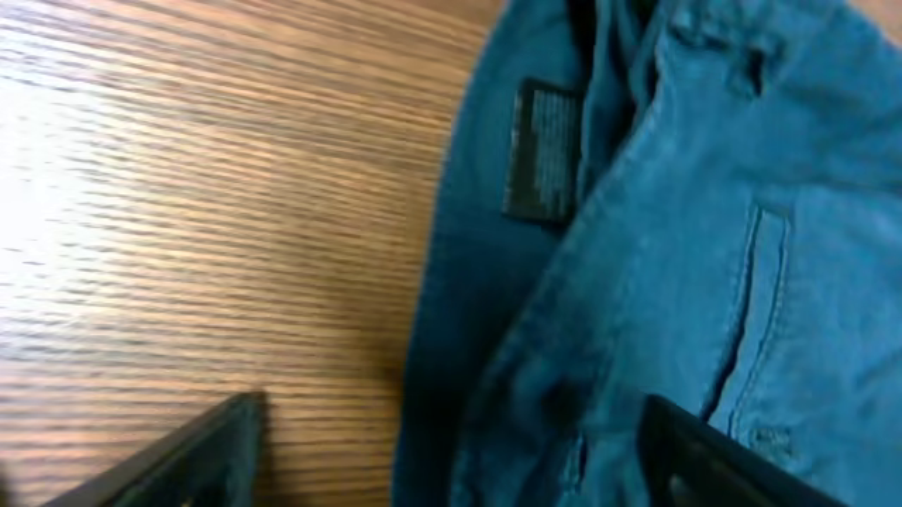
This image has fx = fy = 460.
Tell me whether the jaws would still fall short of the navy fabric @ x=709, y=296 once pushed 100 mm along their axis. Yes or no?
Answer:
No.
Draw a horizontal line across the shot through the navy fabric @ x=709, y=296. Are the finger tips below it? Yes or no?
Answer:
Yes.
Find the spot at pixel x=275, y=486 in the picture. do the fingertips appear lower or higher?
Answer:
Higher.
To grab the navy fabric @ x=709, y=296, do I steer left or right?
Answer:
right
